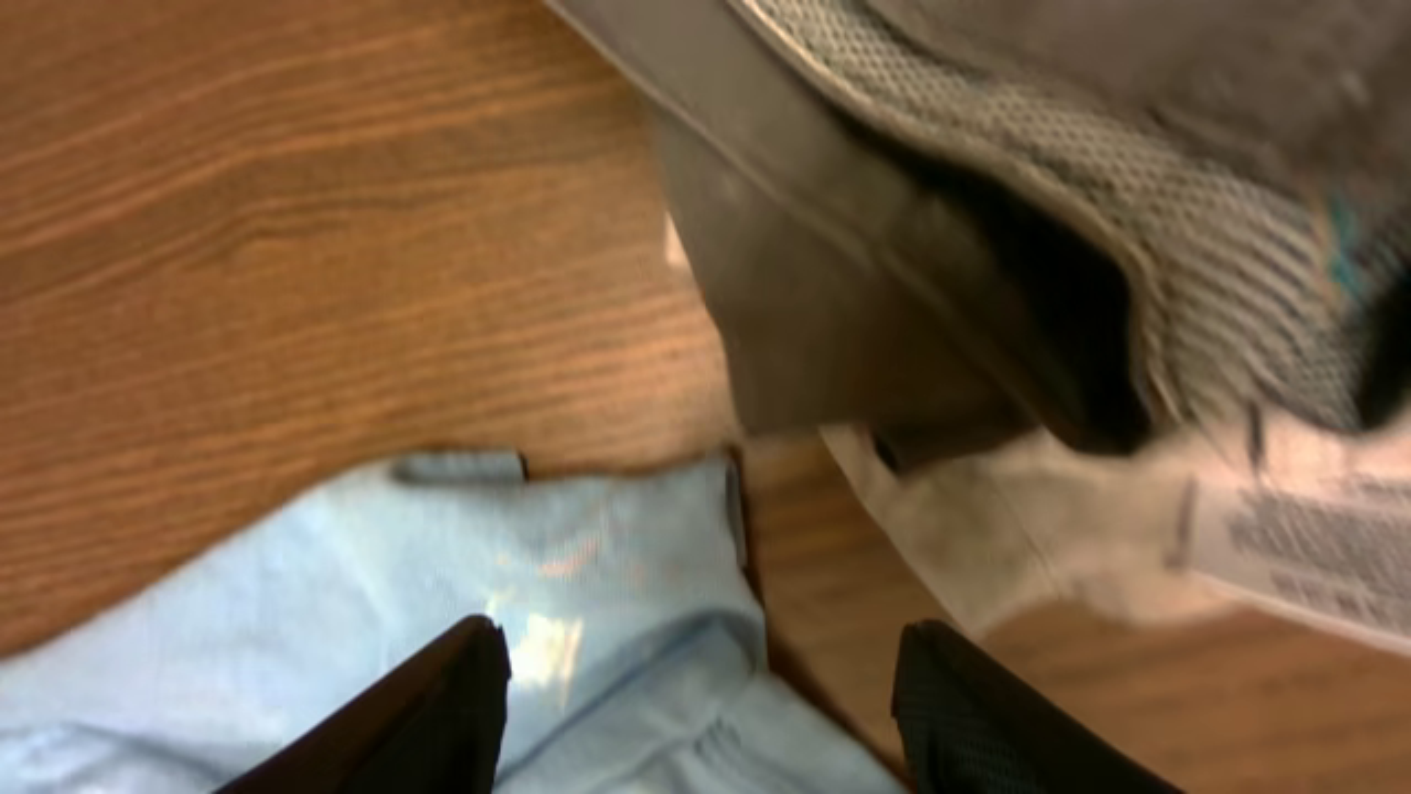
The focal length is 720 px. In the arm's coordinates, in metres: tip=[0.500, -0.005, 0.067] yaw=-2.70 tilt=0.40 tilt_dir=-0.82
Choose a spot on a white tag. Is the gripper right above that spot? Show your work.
White tag: at (1306, 548)
Spot straight below the gripper: (739, 530)
Gap right in the picture ≈ 0.100 m
Gap up in the picture ≈ 0.007 m (measured parallel to the ground, though from here the point appears below the landing spot)
Picture right, in the arm's axes = (cos(yaw), sin(yaw)) = (cos(-2.70), sin(-2.70)) = (-0.904, -0.427)
Picture up, in the arm's axes = (-sin(yaw), cos(yaw)) = (0.427, -0.904)
Move = gap right * picture right + gap up * picture up = 0.100 * (-0.904, -0.427) + 0.007 * (0.427, -0.904) = (-0.087, -0.049) m
Target = tip + move = (0.500, -0.005) + (-0.087, -0.049) = (0.413, -0.054) m
Distance to move = sqrt((-0.087)^2 + (-0.049)^2) = 0.100 m
Lined up (within 0.02 m)? 0.100 >= 0.02, so no
